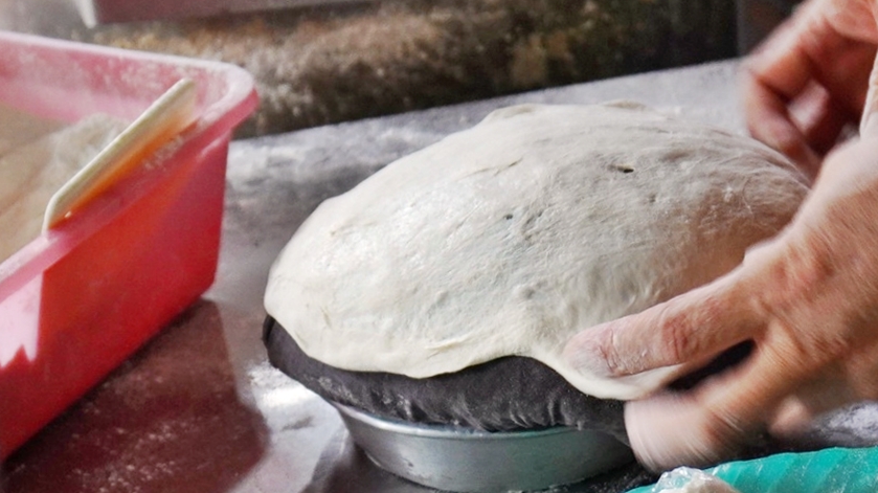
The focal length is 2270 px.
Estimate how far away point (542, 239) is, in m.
1.019
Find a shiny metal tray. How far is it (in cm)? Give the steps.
Position in the image: (485, 454)
Edges: (358, 445), (630, 463)
Apparent size = √((630 − 358)² + (463 − 445)²) = 273 px
Physical size ≈ 12.2 cm
Distance = focal length × physical size / apparent size = 2270 × 12.2 / 273 = 101.4 cm
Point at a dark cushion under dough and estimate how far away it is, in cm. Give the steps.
Position in the image: (454, 394)
Edges: (270, 359), (622, 416)
Apparent size = √((622 − 270)² + (416 − 359)²) = 357 px
Physical size ≈ 15.6 cm
Distance = focal length × physical size / apparent size = 2270 × 15.6 / 357 = 99.2 cm
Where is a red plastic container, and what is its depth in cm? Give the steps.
Position in the image: (103, 240)
Edges: (8, 454), (129, 51)
Apparent size = √((129 − 8)² + (454 − 51)²) = 421 px
Physical size ≈ 20.5 cm
Distance = focal length × physical size / apparent size = 2270 × 20.5 / 421 = 110.5 cm
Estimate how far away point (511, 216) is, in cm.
103.6
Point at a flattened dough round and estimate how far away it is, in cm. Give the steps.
Position in the image: (525, 242)
Edges: (268, 306), (800, 173)
Apparent size = √((800 − 268)² + (306 − 173)²) = 548 px
Physical size ≈ 24.9 cm
Distance = focal length × physical size / apparent size = 2270 × 24.9 / 548 = 103.1 cm
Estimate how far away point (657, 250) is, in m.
1.005
